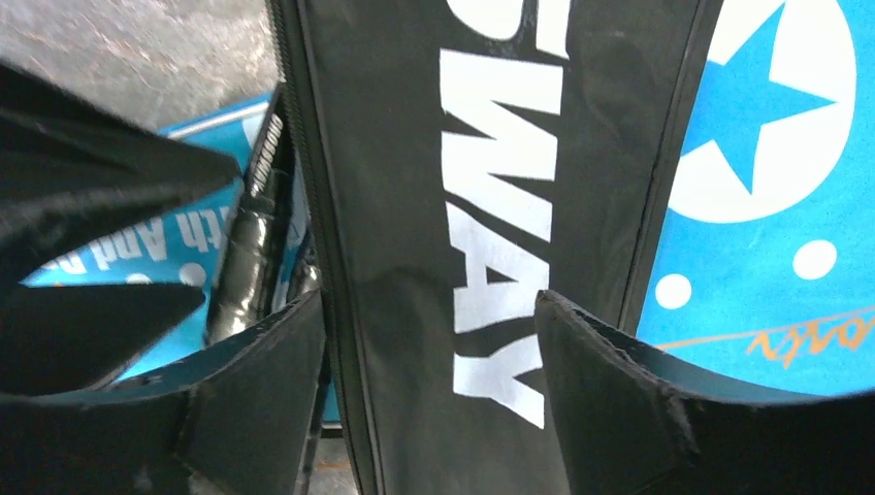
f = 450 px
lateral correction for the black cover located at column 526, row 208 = right
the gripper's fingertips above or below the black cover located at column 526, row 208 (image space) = below
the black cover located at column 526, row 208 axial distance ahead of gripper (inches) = 2
